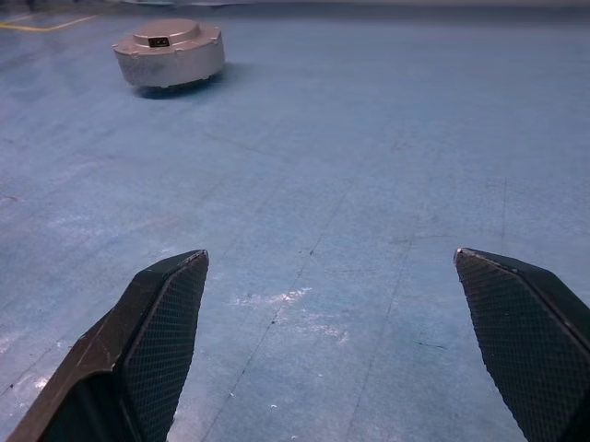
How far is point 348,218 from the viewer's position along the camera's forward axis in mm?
186

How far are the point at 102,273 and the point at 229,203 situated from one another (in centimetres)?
7.3

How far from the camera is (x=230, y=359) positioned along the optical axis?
5.15 inches

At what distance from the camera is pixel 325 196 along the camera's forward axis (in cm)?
20.4

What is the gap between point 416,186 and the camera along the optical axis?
0.684 ft

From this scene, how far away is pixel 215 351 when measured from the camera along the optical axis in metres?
0.134

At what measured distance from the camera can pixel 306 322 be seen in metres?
0.140

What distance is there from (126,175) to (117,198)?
1.04 inches

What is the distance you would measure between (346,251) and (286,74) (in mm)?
259

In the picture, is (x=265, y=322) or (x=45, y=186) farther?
(x=45, y=186)

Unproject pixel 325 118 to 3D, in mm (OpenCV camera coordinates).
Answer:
(26, -81, 285)

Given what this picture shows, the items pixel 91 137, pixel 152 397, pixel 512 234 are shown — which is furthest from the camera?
pixel 91 137

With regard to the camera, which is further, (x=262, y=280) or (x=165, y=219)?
(x=165, y=219)

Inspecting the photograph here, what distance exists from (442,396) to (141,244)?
0.147 m

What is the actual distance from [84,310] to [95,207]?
3.08 inches

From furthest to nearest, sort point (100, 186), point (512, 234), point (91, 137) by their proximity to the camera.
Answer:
point (91, 137), point (100, 186), point (512, 234)

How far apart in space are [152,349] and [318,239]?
0.380 feet

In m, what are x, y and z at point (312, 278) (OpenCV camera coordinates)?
(0.009, 0.024, 0.157)

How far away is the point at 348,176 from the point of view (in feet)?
0.717

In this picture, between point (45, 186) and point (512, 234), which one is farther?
point (45, 186)

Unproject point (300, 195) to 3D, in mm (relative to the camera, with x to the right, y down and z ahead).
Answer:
(5, -15, 206)

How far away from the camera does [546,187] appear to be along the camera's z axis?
203 mm

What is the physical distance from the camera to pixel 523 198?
19.6cm
